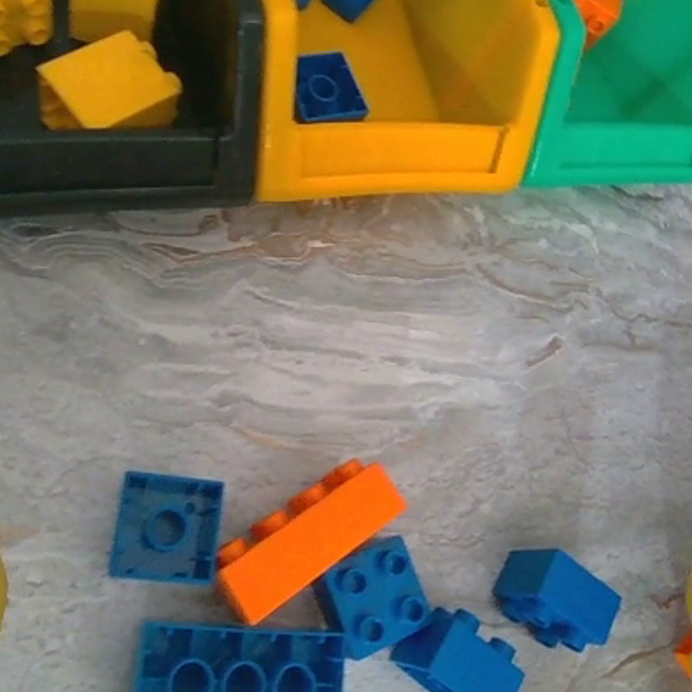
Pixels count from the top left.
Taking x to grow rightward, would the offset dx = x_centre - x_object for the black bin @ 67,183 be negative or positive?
positive
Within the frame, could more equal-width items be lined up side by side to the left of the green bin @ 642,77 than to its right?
yes
